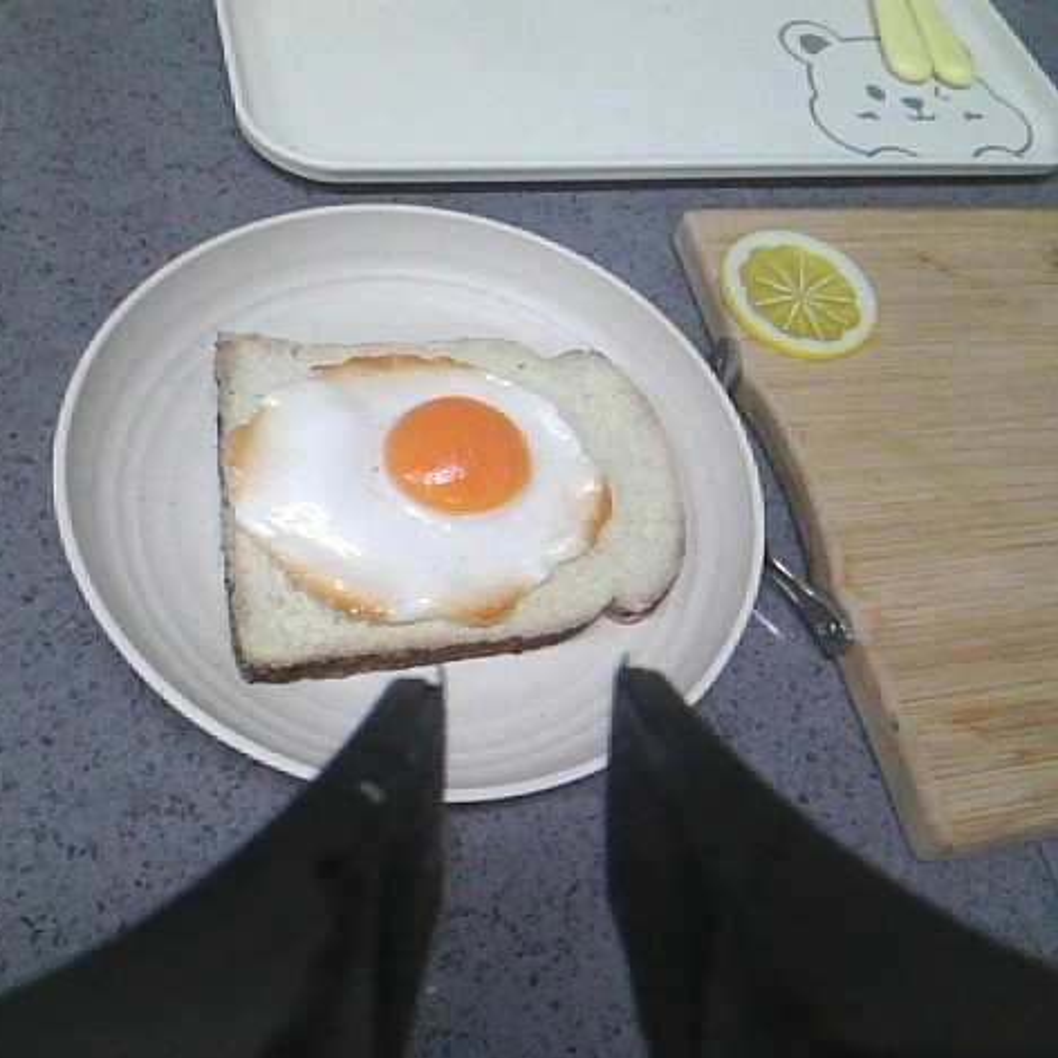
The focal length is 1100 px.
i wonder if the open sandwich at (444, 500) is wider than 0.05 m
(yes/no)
yes
